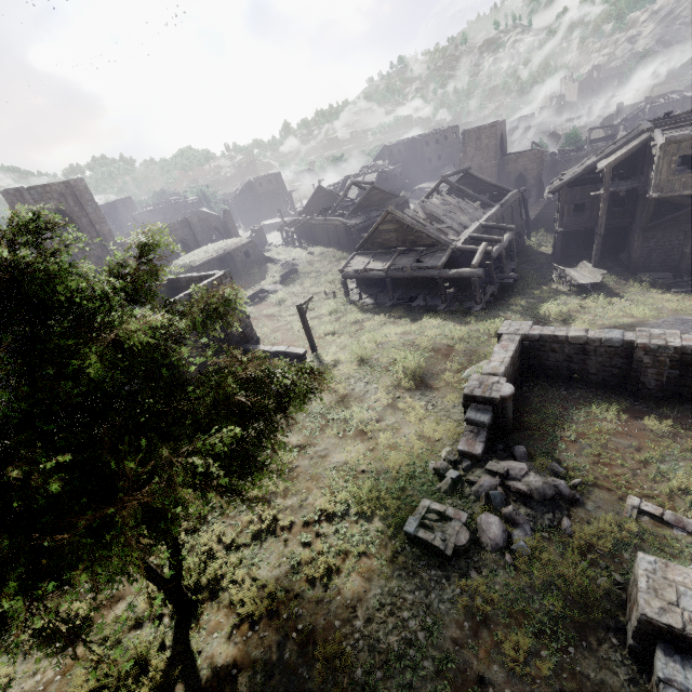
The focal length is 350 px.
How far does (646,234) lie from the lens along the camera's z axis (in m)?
23.4

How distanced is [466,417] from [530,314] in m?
12.0

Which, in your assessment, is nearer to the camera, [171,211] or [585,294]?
[585,294]

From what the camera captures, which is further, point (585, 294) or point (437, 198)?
point (437, 198)

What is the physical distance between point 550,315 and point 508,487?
14.1 meters

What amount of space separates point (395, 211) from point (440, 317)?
8.96 meters

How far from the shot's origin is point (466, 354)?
60.5ft

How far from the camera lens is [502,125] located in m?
49.3

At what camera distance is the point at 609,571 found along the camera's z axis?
855 cm

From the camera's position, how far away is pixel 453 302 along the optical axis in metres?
24.3

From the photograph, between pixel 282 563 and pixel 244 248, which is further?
pixel 244 248

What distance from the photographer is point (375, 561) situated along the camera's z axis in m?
9.57

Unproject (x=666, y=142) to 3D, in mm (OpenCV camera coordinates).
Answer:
(17952, -11413, 19375)

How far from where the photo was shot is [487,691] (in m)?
7.04

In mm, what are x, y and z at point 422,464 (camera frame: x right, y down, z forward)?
(2714, 4216, 12320)

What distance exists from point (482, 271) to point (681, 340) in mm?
10773

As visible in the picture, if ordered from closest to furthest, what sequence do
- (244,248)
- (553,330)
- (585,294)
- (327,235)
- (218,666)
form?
(218,666)
(553,330)
(585,294)
(244,248)
(327,235)

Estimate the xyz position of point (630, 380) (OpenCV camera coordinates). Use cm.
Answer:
(1141, 136, 1385)

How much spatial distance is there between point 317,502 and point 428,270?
1747 centimetres

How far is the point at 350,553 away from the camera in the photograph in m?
9.94

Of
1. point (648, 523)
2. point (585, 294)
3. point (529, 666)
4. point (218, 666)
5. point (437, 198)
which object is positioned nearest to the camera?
point (529, 666)

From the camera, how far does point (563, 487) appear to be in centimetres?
1046

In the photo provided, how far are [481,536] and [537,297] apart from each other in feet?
60.2
